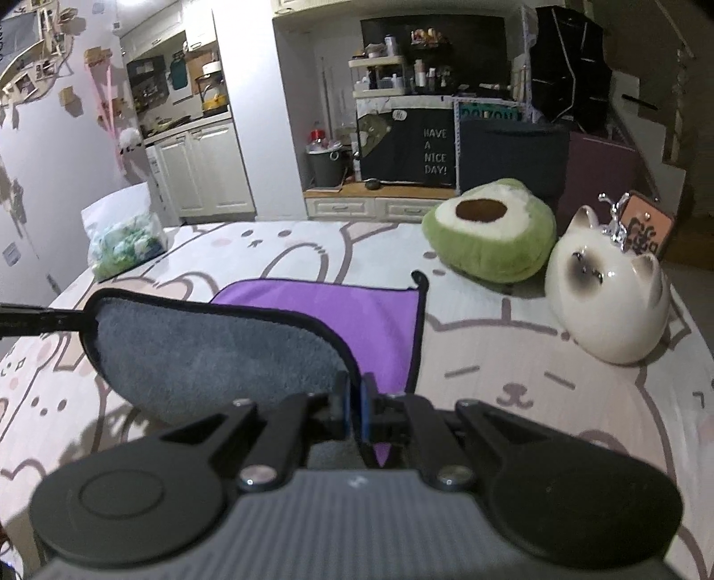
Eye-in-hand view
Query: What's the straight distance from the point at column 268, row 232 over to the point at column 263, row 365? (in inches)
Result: 18.5 in
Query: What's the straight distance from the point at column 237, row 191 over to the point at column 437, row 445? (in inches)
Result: 103.9 in
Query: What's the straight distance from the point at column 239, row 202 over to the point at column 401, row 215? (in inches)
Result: 50.6 in
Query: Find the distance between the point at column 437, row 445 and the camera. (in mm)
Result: 67 mm
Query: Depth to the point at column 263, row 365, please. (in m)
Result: 0.170 m
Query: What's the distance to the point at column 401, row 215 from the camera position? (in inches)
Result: 82.4 in
